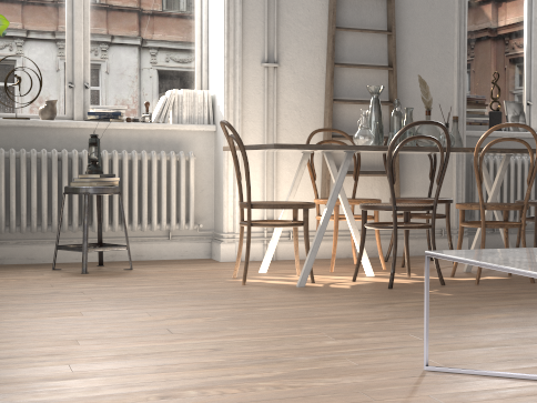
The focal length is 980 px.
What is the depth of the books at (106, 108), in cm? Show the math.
Edges: (90, 108), (127, 108)
Actual size ≈ 25.3 cm
Apparent size = 127 - 90 = 37 px
Distance from the camera = focal length × actual size / apparent size = 980 × 25.3 / 37 = 670.1 cm
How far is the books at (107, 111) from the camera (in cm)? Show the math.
Edges: (88, 111), (126, 112)
Actual size ≈ 25.7 cm
Apparent size = √((126 - 88)² + (112 - 111)²) = 38 px
Distance from the camera = focal length × actual size / apparent size = 980 × 25.7 / 38 = 662.8 cm
